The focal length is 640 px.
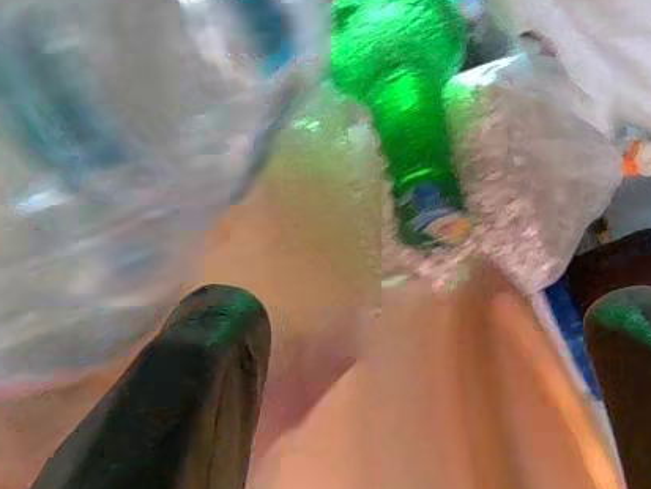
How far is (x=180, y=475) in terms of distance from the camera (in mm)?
63

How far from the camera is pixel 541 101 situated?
329mm

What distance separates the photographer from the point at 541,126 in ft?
1.072

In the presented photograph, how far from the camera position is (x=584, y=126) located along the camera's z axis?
0.339 m

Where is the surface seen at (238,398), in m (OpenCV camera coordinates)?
(-0.011, 0.020, 0.083)

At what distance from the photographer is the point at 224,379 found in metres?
0.075

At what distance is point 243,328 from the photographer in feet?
0.287

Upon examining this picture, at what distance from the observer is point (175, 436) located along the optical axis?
64mm

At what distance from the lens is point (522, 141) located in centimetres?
32.2

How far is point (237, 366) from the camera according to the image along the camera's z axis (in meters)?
0.082

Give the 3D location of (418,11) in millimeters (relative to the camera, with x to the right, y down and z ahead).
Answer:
(50, -123, 342)

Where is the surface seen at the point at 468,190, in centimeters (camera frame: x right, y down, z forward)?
(7.1, -2.7, 31.4)
